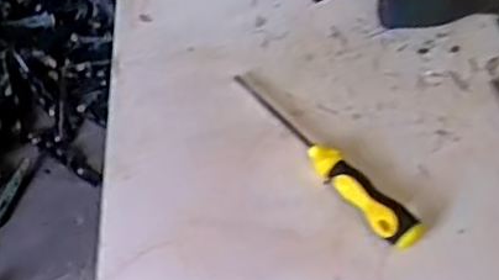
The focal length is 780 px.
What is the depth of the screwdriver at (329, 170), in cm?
51.8
